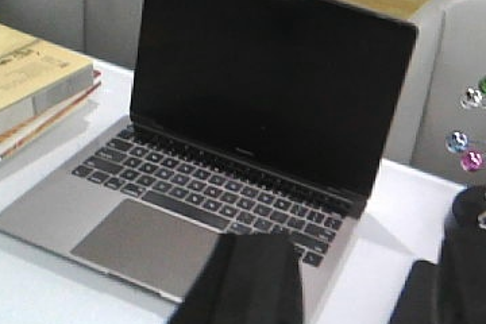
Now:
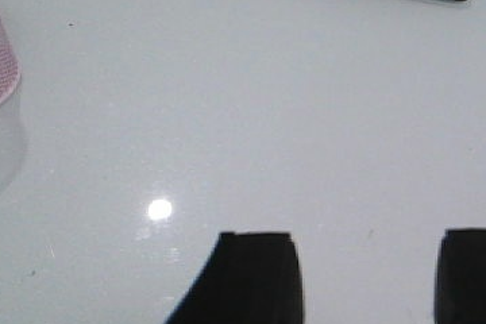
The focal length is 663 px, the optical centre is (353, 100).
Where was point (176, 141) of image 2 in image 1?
out of view
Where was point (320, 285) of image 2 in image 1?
out of view
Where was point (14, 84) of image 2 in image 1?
out of view
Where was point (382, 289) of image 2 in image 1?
out of view
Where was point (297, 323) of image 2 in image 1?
on the gripper
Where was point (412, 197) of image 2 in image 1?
out of view
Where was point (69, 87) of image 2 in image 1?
out of view
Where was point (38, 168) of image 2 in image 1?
out of view
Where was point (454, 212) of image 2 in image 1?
out of view
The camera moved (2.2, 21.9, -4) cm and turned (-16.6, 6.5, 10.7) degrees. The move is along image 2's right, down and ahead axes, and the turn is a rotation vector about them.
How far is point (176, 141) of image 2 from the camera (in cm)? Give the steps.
Match in image 1: out of view, so can't triangulate
Depth ≈ 46.2 cm
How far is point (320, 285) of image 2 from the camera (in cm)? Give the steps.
Match in image 1: out of view, so can't triangulate
Depth ≈ 40.1 cm
